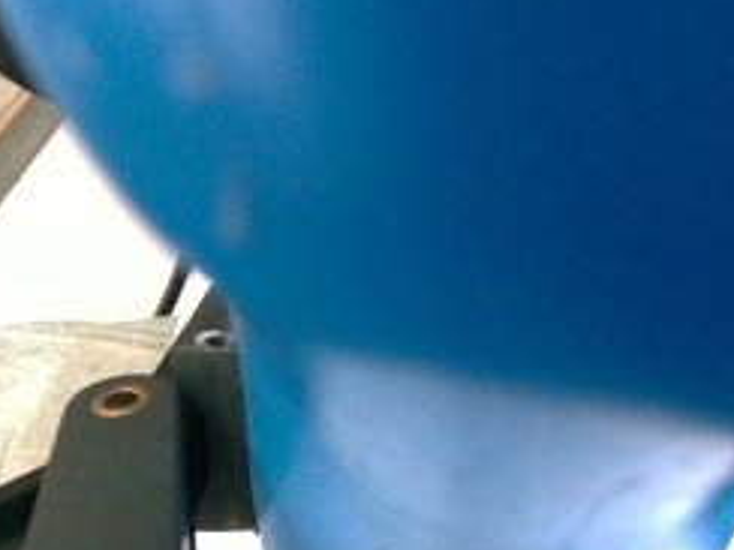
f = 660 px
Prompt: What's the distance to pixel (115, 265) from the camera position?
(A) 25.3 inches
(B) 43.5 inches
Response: B

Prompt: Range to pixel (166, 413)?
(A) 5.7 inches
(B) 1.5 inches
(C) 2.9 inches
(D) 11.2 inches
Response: C

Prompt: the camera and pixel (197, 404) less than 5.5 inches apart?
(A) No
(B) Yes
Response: B

